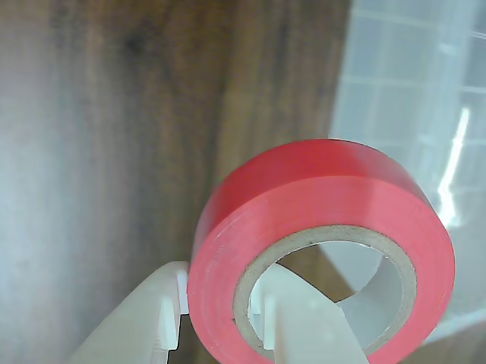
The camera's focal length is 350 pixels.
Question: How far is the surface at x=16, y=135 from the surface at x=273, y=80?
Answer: I get 0.137 m.

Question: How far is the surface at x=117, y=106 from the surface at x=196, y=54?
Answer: I get 0.045 m.

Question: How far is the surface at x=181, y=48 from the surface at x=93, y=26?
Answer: I get 0.044 m.

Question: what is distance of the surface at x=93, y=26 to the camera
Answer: 0.138 m, roughly.

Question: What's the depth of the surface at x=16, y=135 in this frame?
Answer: 0.146 m from the camera.

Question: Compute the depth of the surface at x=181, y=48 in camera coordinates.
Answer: It's about 0.157 m away.

